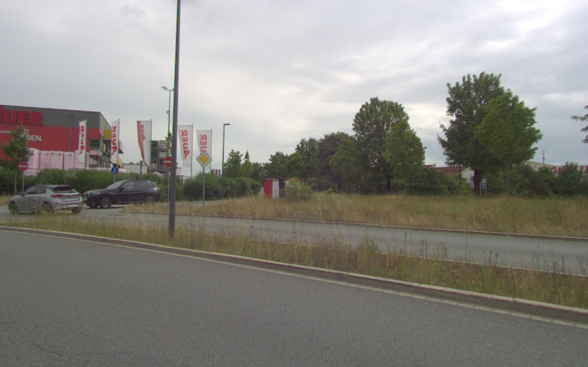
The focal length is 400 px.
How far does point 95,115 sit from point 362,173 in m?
37.8

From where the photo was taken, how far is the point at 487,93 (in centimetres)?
3796

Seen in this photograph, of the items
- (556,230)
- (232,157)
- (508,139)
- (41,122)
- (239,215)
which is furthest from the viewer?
(41,122)

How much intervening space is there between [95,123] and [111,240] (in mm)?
52119

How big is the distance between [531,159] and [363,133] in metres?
20.1

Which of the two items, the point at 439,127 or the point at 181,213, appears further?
the point at 439,127

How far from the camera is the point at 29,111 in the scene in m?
51.8

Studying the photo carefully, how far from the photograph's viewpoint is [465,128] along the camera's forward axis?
38.3 meters

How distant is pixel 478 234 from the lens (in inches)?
441

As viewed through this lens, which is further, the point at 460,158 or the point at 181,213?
the point at 460,158

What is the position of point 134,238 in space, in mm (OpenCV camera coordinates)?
(-3845, 1284, 9426)

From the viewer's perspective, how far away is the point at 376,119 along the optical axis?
166 feet

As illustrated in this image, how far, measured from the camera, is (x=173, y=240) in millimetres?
9062

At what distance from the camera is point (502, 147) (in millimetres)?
26594

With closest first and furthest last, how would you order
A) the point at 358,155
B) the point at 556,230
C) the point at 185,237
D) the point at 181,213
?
the point at 185,237
the point at 556,230
the point at 181,213
the point at 358,155

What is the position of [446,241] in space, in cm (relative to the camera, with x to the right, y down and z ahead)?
(384, 141, 1040)

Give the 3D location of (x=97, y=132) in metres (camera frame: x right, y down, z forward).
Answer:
(-27.63, -6.97, 54.58)

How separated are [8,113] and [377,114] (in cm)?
4885

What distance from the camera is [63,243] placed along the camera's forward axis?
9.33m

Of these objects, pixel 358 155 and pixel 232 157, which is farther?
pixel 358 155

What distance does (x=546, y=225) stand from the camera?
10.8 metres

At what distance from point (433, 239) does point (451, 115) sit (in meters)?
31.6

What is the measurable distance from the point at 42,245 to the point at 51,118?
5243 centimetres
